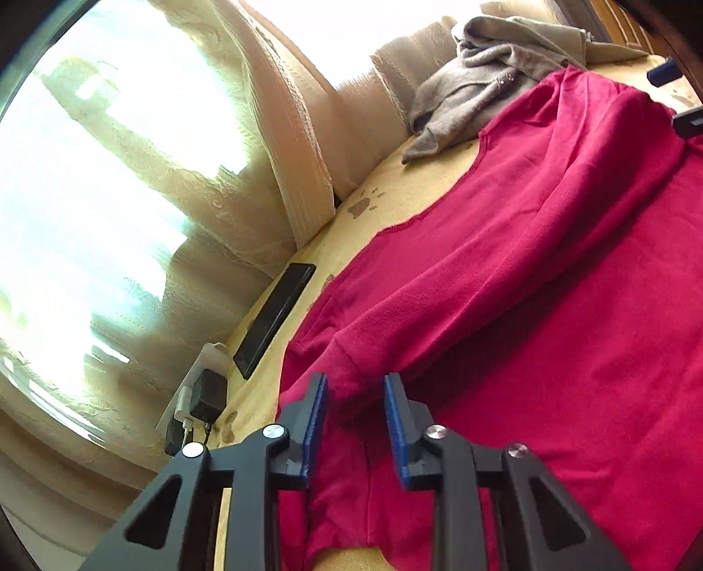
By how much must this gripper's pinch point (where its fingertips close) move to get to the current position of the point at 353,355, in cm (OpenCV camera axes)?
(-0.1, -1.1, 0.5)

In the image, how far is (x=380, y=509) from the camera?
0.114m

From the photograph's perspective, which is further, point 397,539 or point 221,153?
point 221,153

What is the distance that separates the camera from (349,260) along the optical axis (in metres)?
0.285

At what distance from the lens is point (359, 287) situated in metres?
0.236

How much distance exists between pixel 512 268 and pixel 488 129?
0.215 meters

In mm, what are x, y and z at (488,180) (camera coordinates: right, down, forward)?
(115, -111, 194)

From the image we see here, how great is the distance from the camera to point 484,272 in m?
0.127

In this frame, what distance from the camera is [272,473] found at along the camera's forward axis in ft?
0.209

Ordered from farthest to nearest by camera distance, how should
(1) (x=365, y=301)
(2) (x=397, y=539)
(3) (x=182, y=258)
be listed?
(3) (x=182, y=258), (1) (x=365, y=301), (2) (x=397, y=539)

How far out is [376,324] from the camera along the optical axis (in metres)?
0.139

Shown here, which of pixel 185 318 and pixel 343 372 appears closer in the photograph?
pixel 343 372

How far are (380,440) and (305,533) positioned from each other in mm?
83

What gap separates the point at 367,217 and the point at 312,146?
110 mm

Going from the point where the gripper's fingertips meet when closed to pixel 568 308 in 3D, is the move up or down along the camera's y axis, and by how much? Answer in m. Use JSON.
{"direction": "up", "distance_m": 0.035}

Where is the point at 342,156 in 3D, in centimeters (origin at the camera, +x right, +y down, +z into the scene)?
(-1.8, -22.1, 34.7)

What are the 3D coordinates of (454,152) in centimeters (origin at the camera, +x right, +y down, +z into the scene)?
(11.6, -18.2, 26.1)

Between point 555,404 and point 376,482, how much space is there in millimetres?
102

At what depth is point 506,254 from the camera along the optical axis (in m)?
0.123

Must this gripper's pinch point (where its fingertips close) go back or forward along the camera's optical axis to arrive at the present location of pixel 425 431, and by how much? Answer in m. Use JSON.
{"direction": "back", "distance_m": 0.052}

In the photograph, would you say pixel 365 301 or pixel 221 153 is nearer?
pixel 365 301

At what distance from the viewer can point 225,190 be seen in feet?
1.003

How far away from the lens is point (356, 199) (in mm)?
366

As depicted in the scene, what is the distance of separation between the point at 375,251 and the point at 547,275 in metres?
0.160

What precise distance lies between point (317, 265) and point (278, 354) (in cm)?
12.0

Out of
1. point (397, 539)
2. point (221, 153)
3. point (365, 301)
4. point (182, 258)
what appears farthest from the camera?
point (182, 258)

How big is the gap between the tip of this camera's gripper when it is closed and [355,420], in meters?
0.047
